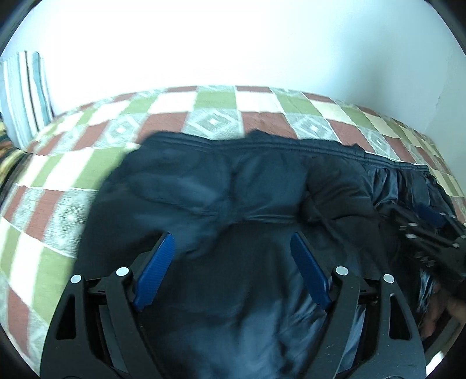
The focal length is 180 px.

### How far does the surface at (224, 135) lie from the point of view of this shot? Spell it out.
two hundred ninety millimetres

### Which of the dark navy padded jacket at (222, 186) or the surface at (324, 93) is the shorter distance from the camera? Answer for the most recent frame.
the dark navy padded jacket at (222, 186)

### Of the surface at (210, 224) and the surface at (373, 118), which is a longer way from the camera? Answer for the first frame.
the surface at (373, 118)

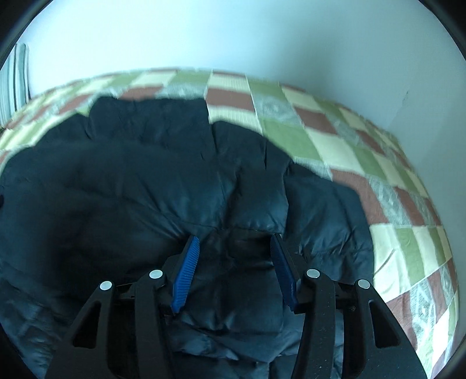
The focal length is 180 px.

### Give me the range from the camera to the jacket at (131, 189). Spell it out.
one hundred twenty-nine millimetres

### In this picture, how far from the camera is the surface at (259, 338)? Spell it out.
eighty-seven millimetres

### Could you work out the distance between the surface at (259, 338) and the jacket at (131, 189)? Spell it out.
one hundred forty-seven millimetres

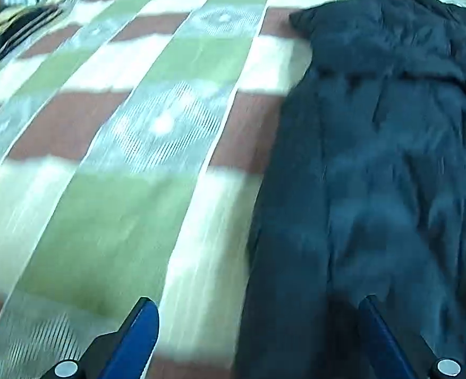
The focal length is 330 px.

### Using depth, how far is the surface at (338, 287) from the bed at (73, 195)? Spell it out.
one hundred seventy-seven millimetres

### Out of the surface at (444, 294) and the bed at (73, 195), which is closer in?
the surface at (444, 294)

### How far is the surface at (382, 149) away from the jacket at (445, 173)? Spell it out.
forty millimetres

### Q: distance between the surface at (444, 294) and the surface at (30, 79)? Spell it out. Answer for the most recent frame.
four hundred seventy-six millimetres

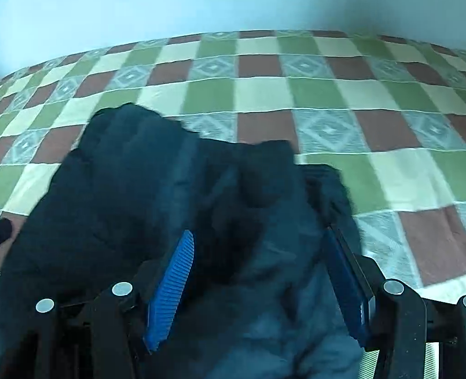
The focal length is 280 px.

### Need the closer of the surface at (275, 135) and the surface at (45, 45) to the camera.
the surface at (275, 135)

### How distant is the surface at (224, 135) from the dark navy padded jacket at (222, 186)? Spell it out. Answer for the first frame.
one hundred fifty millimetres

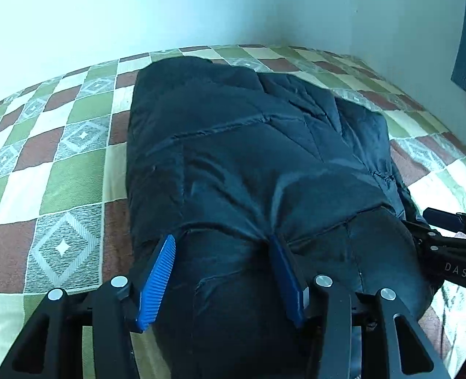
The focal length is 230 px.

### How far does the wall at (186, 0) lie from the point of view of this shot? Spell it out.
five hundred forty-four millimetres

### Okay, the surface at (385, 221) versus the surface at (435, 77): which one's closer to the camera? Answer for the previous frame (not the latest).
the surface at (385, 221)

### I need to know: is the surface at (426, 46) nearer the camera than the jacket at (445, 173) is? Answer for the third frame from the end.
no

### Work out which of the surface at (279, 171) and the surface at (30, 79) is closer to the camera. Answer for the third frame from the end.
the surface at (279, 171)

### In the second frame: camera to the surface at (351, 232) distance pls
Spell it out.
one hundred forty millimetres

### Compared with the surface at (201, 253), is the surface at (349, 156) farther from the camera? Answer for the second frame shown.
yes

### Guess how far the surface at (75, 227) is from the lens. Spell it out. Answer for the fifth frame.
two hundred five millimetres

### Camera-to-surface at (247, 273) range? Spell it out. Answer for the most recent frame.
one hundred eight millimetres

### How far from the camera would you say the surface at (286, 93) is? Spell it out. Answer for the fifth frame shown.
two hundred seven millimetres

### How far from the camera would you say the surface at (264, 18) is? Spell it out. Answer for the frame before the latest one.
six hundred eighty-nine millimetres

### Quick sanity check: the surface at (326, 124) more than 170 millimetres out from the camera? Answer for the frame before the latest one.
yes

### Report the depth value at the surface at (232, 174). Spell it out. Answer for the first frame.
one hundred eighty-two millimetres

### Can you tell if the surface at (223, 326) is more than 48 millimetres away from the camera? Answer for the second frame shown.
yes

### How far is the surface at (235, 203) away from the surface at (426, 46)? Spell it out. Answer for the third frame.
two hundred sixty-six millimetres

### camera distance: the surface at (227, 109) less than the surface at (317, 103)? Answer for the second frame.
yes

